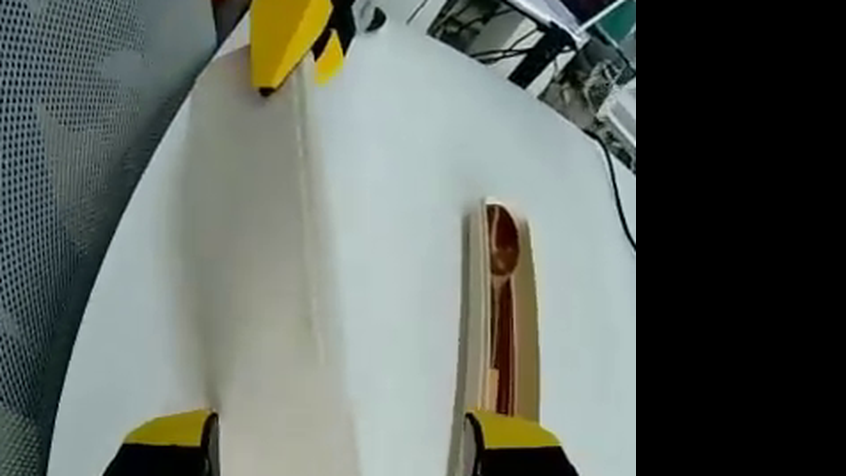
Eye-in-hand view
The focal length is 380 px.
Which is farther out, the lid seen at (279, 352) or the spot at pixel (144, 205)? The spot at pixel (144, 205).
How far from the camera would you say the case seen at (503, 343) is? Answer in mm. ~225 mm.
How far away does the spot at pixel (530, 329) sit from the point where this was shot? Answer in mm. ~226 mm.
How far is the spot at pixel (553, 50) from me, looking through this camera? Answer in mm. ~564 mm.
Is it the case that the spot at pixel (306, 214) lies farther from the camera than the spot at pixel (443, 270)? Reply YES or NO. NO.
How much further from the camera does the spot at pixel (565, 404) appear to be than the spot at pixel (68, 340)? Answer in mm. ~52 mm.
